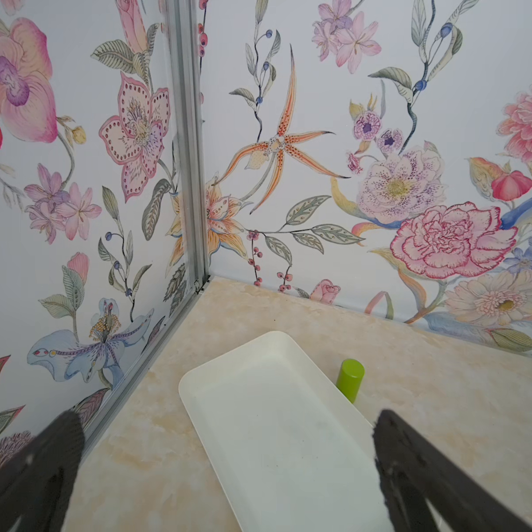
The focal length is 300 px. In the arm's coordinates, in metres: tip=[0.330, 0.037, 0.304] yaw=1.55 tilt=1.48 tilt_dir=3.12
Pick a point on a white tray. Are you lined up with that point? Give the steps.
White tray: at (285, 435)
Where the gripper would land if lowered vertically: below the image
Gap right in the image: about 0.075 m
Gap up in the image: about 0.162 m
Image right, in the arm's axes = (cos(yaw), sin(yaw)) = (cos(1.55), sin(1.55)) = (0.021, 1.000)
Image up, in the arm's axes = (-sin(yaw), cos(yaw)) = (-1.000, 0.021)
Move = gap right * image right + gap up * image up = 0.075 * (0.021, 1.000) + 0.162 * (-1.000, 0.021) = (-0.160, 0.078) m
New position = tip + move = (0.330, 0.037) + (-0.160, 0.078) = (0.170, 0.115) m
Length of the move = sqrt((-0.160)^2 + 0.078^2) = 0.178 m
Lined up (within 0.02 m)? 0.178 >= 0.02, so no
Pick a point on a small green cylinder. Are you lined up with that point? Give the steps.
Small green cylinder: at (350, 377)
Where the gripper would land if lowered vertically: below the image
Gap right in the image: about 0.162 m
Gap up in the image: about 0.202 m
Image right, in the arm's axes = (cos(yaw), sin(yaw)) = (cos(1.55), sin(1.55)) = (0.021, 1.000)
Image up, in the arm's axes = (-sin(yaw), cos(yaw)) = (-1.000, 0.021)
Move = gap right * image right + gap up * image up = 0.162 * (0.021, 1.000) + 0.202 * (-1.000, 0.021) = (-0.199, 0.166) m
New position = tip + move = (0.330, 0.037) + (-0.199, 0.166) = (0.131, 0.203) m
Length of the move = sqrt((-0.199)^2 + 0.166^2) = 0.259 m
Lined up (within 0.02 m)? 0.259 >= 0.02, so no
